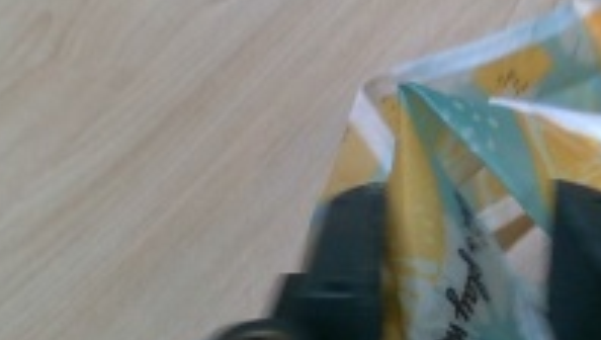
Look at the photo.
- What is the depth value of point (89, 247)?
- The depth is 0.238 meters.
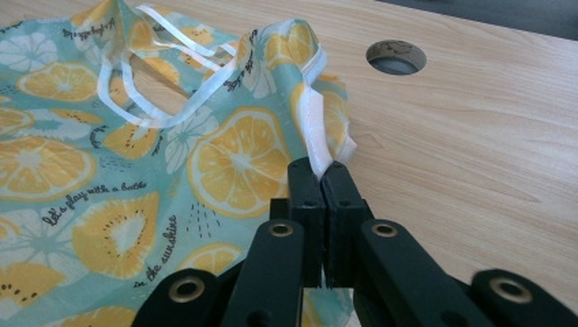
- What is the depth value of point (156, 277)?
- The depth is 0.144 meters.
